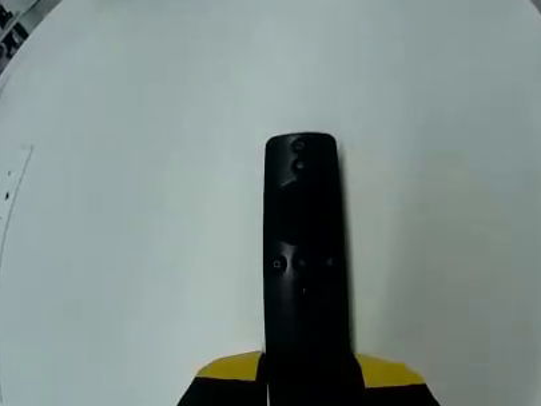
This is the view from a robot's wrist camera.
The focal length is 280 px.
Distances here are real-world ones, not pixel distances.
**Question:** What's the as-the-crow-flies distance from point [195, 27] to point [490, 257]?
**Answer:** 30.1 cm.

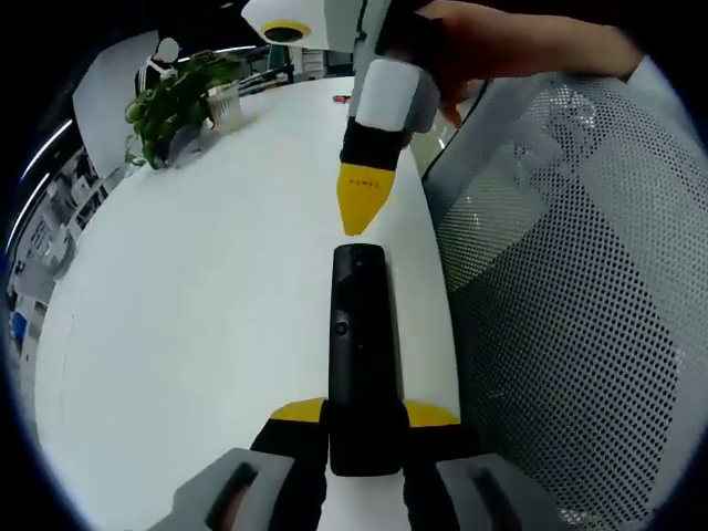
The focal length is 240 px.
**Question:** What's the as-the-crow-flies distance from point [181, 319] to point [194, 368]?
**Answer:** 5.1 cm.

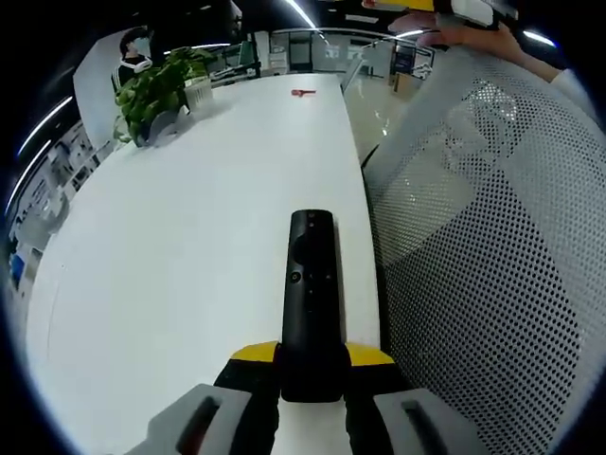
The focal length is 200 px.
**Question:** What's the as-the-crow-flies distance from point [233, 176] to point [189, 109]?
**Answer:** 44.2 cm.

